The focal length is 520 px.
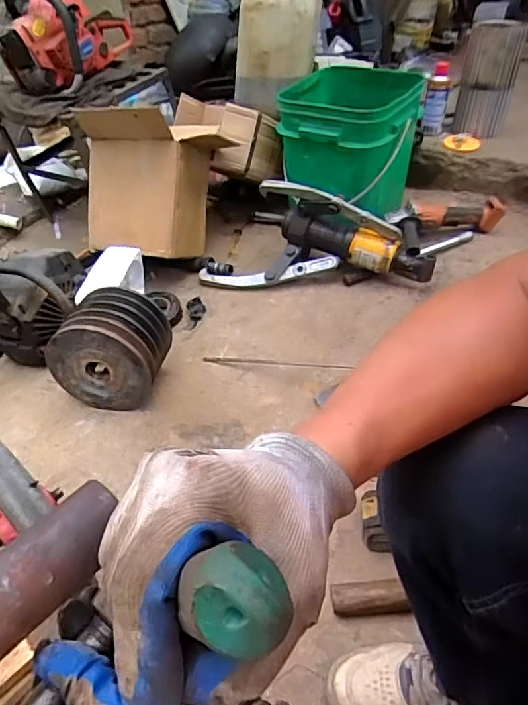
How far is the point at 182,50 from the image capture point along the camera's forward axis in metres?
1.40

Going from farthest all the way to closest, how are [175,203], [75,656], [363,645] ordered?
[175,203] > [363,645] > [75,656]

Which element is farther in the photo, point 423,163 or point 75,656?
point 423,163

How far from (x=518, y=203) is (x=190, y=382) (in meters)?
0.87

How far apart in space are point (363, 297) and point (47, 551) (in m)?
1.01

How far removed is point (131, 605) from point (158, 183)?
44.54 inches

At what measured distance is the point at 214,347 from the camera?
119.4 cm

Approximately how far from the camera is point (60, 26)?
105.6 centimetres

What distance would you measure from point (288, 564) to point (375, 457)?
9.5 centimetres

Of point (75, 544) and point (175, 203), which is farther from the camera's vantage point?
point (175, 203)

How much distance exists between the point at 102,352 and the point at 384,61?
1277 millimetres

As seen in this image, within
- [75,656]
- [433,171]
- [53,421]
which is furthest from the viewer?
[433,171]

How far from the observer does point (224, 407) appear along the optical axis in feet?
3.48

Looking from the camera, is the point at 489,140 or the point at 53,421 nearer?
the point at 53,421

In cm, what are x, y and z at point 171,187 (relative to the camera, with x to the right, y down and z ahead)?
(-21.4, -38.1, 118.1)

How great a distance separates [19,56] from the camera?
109.3 cm

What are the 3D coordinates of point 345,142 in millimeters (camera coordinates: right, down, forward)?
(180, -468, 1154)

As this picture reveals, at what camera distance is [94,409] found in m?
1.07

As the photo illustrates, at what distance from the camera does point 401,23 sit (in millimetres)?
1453

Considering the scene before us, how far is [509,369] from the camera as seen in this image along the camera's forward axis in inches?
12.58

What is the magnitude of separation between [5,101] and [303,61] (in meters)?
0.73

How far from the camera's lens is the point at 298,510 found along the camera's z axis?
0.22 metres

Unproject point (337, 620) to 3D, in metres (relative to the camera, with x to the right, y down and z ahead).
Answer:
(0.102, 0.375, 0.735)
